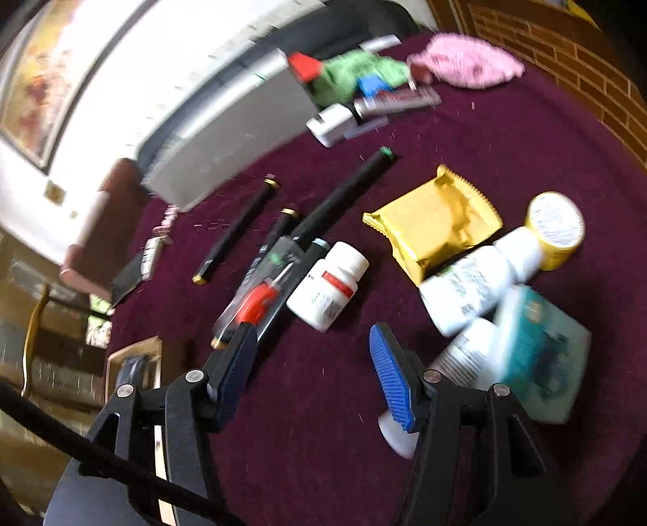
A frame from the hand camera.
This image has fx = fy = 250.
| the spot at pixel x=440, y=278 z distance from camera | 11.7 centimeters |
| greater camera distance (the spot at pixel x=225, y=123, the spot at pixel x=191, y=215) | the spot at pixel x=191, y=215 |
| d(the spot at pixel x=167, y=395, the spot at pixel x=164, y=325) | 27.8 centimeters |
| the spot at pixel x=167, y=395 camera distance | 6.1 centimeters |
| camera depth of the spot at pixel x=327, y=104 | 30.5 centimeters |
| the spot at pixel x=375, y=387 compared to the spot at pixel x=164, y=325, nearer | the spot at pixel x=375, y=387 |
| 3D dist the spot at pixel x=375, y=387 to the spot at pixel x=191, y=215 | 36.8 centimeters |
